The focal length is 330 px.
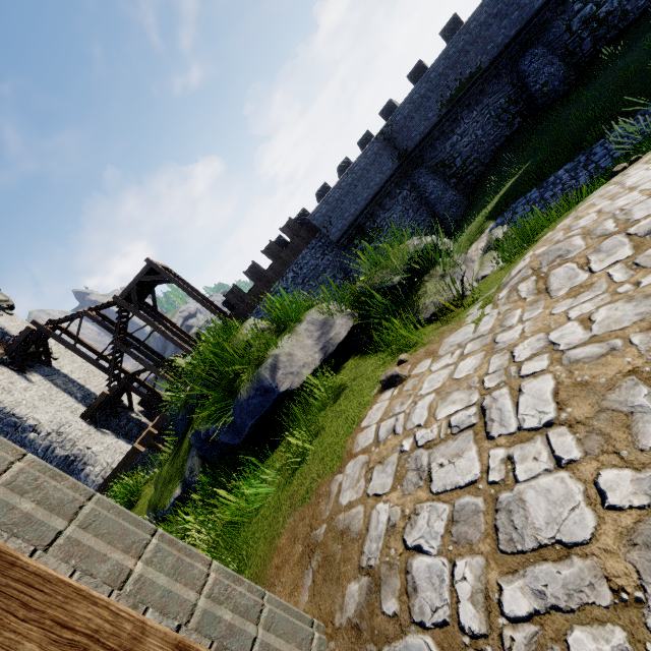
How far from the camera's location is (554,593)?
1187 millimetres

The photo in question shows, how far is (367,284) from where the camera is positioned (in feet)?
17.7

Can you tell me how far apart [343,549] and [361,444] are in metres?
0.88

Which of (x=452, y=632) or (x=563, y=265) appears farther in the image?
(x=563, y=265)

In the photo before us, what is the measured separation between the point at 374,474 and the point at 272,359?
264 centimetres

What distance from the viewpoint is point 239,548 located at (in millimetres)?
3373

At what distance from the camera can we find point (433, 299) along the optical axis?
476cm

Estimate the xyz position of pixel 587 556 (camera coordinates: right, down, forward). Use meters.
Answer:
(0.95, 0.84, 1.17)

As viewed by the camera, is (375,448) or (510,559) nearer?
(510,559)

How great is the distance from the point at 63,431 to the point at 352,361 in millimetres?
19923

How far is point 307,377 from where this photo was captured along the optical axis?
4805 millimetres

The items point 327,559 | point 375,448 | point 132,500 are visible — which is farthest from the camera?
point 132,500

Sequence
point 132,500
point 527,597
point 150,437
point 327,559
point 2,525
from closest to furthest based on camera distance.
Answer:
point 527,597 < point 2,525 < point 327,559 < point 132,500 < point 150,437

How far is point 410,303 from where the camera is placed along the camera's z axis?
504cm

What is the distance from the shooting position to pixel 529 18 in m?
17.7

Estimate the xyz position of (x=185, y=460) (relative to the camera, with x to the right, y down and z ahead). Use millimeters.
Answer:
(-2479, 2389, 5770)

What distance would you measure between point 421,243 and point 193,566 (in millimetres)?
5045

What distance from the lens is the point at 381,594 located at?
176 cm

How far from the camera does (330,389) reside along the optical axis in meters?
4.70

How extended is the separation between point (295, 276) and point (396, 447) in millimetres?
21205

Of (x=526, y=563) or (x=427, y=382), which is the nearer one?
(x=526, y=563)

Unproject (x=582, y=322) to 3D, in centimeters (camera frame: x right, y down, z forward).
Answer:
(161, -2, 204)

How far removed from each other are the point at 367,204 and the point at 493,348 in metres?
22.5
